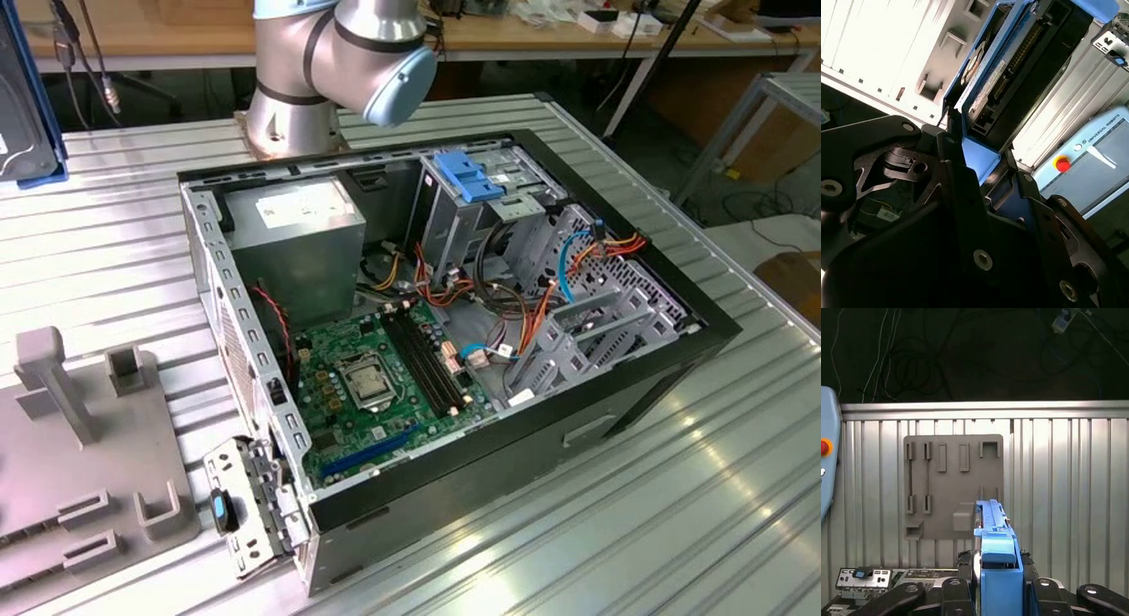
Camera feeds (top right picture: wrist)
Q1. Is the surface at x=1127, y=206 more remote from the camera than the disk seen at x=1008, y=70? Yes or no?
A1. yes

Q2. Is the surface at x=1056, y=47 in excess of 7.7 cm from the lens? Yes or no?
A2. yes

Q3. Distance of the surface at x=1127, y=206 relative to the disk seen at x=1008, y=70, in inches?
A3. 82.8 in

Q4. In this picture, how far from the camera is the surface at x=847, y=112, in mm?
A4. 1349 mm

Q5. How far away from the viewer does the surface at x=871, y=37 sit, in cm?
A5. 45.2 cm

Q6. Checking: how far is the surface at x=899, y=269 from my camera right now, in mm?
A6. 60 mm

